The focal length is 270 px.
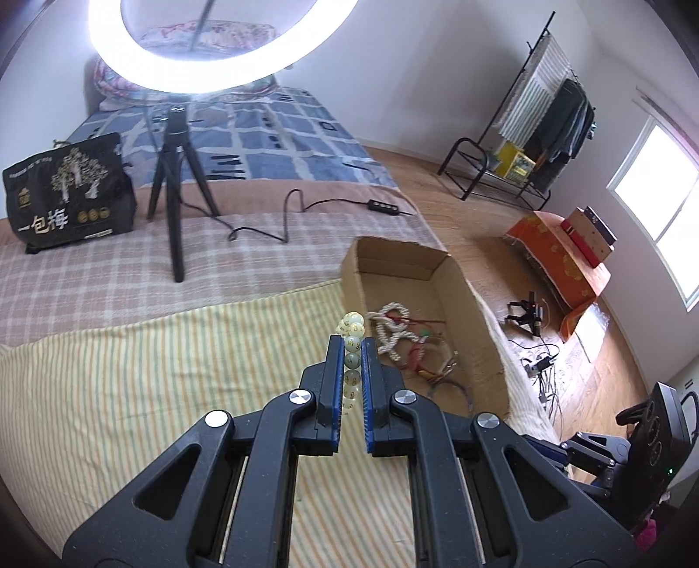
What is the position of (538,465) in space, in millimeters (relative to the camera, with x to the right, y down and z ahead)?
(47, 47, 42)

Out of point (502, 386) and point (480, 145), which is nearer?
point (502, 386)

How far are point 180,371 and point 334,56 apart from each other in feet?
5.192

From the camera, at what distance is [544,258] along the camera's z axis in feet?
4.268

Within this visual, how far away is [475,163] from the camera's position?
5.263 ft

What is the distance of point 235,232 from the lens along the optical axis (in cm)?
36.0

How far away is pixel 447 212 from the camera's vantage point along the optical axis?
1.448 m

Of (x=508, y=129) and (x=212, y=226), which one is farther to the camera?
(x=508, y=129)

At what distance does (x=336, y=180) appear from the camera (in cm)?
58.5

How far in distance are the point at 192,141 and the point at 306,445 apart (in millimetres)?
698

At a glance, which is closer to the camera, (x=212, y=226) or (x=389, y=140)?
(x=212, y=226)

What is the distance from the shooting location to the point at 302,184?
49.8 cm

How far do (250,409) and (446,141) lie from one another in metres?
2.218

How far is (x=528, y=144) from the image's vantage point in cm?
178.6

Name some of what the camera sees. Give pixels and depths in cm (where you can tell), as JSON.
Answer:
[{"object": "cardboard box", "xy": [460, 320], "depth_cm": 36.1}, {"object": "black tripod", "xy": [175, 184], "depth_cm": 23.8}, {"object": "black printed bag", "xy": [66, 192]}, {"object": "pale green bead bracelet", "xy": [352, 339]}]

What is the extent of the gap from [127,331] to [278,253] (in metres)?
0.227

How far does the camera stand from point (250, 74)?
19.1 centimetres

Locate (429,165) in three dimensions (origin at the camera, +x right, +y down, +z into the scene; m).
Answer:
(0.617, -0.864, 1.923)
